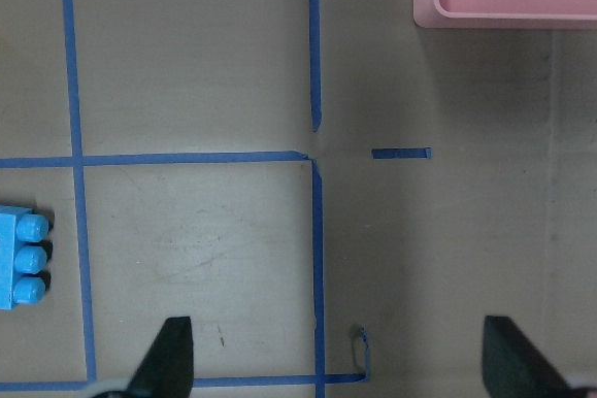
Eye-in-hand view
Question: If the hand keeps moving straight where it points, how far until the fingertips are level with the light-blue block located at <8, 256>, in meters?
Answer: 0.289 m

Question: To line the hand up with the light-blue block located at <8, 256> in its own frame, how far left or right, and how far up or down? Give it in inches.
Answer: 11.7 in left / 3.0 in down

